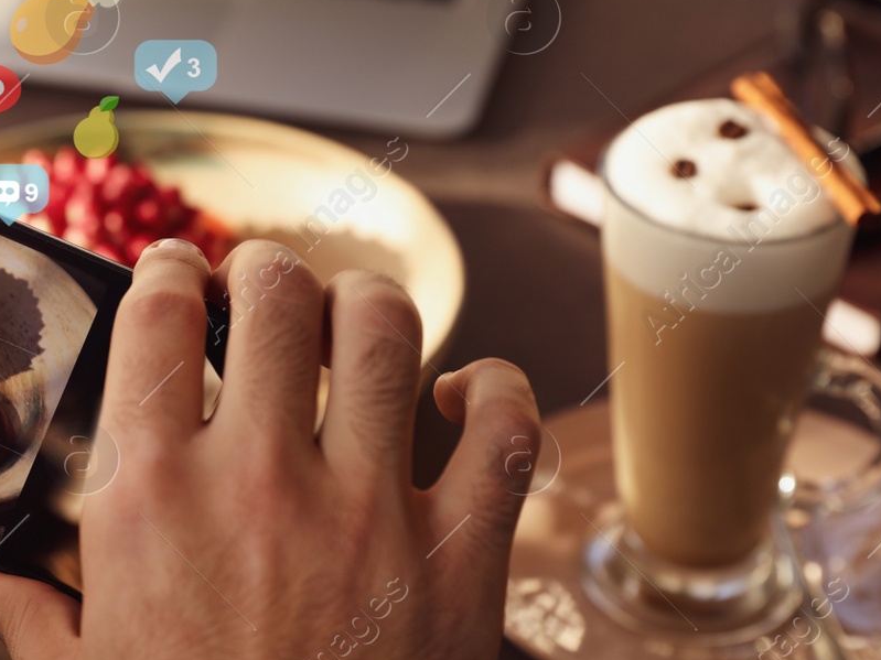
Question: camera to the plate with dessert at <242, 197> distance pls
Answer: 76.7cm

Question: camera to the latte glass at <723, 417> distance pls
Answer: 67.4cm

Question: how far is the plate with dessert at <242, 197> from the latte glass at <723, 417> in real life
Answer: 19.1cm

